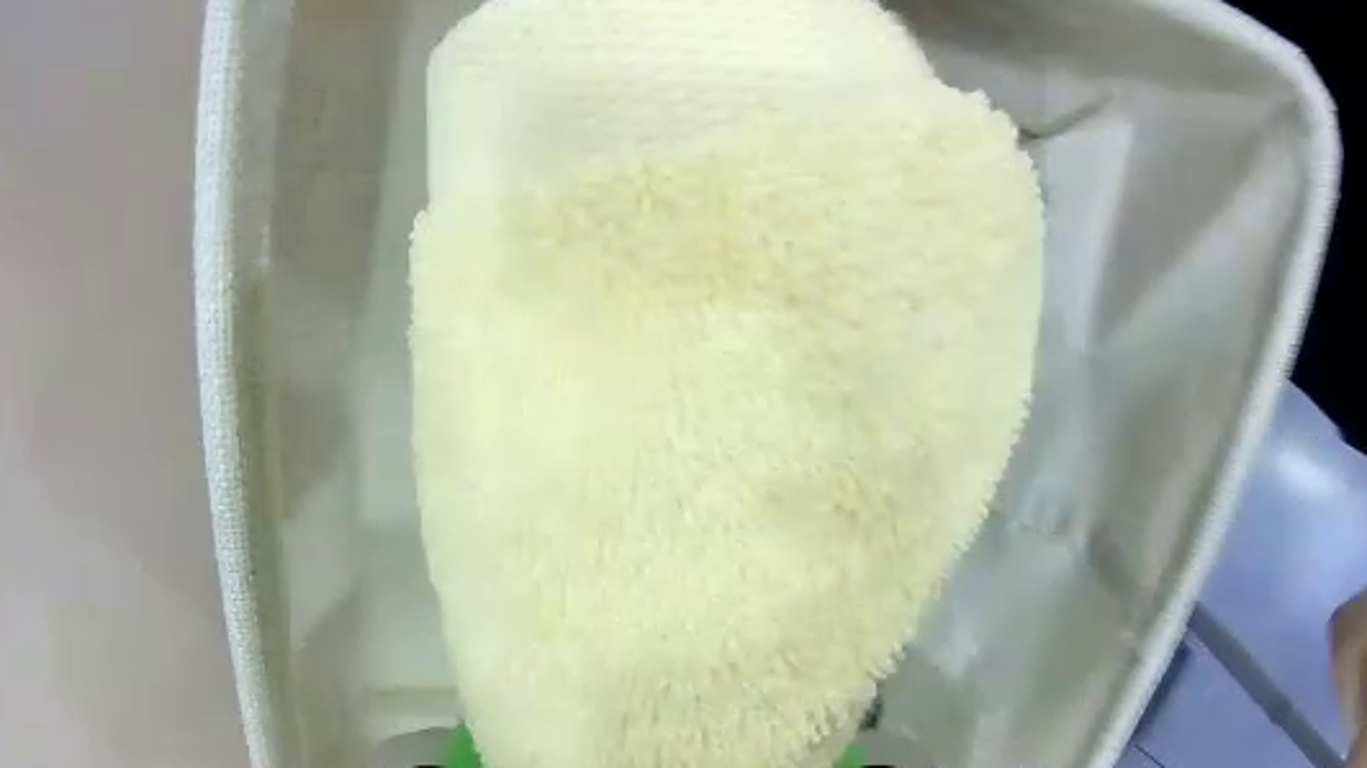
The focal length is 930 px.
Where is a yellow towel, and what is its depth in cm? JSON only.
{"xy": [725, 258], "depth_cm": 9.2}
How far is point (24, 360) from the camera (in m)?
0.229
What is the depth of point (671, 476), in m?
0.095
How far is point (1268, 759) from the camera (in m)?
1.604
